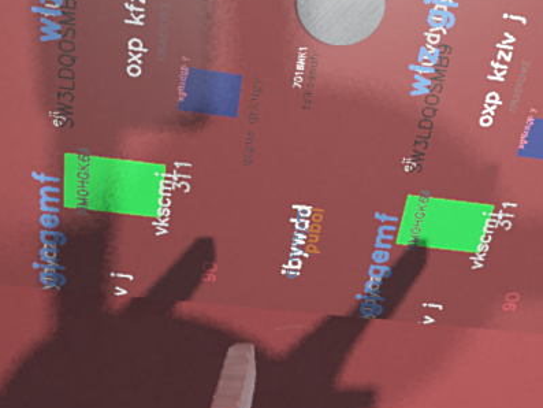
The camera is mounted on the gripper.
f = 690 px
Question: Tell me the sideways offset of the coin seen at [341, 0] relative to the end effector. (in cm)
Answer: 1.4 centimetres left.

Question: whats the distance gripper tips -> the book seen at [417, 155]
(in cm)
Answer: 7.0 centimetres.

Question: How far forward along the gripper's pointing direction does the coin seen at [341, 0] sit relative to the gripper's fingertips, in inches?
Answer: 2.7 inches.

